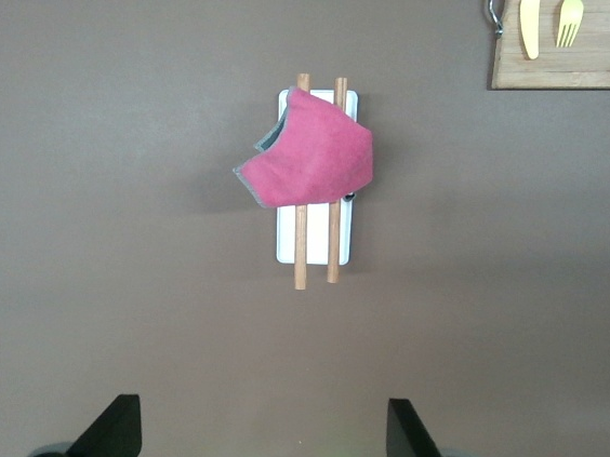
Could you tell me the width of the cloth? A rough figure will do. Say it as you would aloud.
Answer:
twelve centimetres
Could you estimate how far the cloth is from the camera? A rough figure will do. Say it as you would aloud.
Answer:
forty-three centimetres
